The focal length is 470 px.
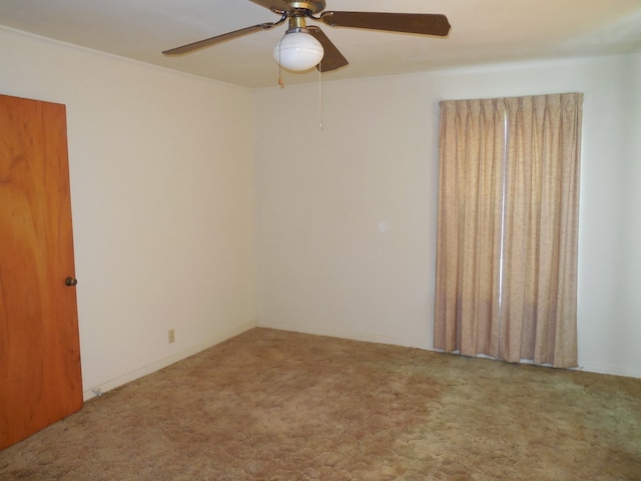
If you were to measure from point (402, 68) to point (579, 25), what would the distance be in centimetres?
145

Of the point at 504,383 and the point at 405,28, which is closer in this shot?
the point at 405,28

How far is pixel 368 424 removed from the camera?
3035 millimetres

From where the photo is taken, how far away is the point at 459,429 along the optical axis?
2.96 metres

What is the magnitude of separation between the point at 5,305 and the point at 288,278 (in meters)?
2.69

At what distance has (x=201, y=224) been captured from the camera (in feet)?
14.4

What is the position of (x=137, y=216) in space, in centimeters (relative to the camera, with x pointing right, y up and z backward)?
(-144, 19, -373)

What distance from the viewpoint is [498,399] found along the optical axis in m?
3.37

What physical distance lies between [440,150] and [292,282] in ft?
6.58

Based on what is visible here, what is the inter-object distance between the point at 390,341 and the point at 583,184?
7.07ft

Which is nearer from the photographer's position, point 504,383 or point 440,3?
point 440,3

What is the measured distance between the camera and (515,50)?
133 inches

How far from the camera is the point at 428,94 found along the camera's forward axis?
164 inches

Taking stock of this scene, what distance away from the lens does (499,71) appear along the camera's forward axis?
3904 mm

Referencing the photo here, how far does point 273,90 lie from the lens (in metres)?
4.83

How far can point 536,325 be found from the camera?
153 inches

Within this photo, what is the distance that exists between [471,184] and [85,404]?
3405 millimetres

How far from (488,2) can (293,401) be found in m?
2.77

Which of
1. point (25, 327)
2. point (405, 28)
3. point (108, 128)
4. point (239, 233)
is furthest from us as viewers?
point (239, 233)

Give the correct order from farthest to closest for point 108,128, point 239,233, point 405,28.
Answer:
point 239,233 → point 108,128 → point 405,28

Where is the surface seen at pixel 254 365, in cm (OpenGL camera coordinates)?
(-56, -107, -406)

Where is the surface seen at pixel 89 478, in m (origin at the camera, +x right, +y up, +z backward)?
(-1.22, -1.25, -2.49)

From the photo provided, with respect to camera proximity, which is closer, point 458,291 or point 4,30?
point 4,30
